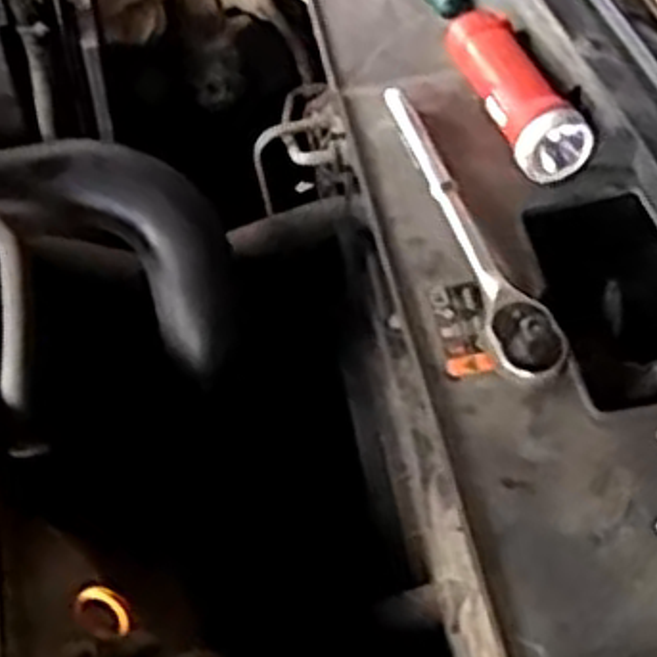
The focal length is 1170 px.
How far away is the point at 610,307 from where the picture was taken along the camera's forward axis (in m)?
0.648

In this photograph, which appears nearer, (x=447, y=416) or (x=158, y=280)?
(x=447, y=416)

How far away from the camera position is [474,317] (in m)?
0.625

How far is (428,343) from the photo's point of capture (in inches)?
24.47

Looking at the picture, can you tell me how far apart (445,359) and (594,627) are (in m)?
0.162

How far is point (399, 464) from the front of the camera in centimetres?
74.4

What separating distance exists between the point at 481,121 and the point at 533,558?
0.277 m

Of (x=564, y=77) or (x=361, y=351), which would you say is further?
(x=361, y=351)

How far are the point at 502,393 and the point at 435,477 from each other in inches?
5.65

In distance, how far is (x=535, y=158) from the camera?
66.5 centimetres

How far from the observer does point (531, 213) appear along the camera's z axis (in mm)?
668

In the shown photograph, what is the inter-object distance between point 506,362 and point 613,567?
0.114 meters

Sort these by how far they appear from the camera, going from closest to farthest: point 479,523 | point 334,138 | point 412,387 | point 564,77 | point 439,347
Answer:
point 479,523
point 439,347
point 564,77
point 412,387
point 334,138

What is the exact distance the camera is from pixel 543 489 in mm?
570

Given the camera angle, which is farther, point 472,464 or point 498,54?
point 498,54

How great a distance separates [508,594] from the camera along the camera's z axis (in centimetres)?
54.1

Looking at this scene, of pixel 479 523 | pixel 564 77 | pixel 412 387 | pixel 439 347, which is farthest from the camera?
pixel 412 387

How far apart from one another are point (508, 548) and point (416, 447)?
0.626 ft

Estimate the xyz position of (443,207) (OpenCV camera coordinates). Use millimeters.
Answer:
(65, -67, 654)

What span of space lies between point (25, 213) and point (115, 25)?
0.627 ft

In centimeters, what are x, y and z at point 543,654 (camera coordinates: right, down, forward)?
(9.8, 14.9, 52.1)

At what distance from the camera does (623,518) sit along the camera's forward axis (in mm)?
557

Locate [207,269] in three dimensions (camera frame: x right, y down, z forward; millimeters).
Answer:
(-75, -37, 746)
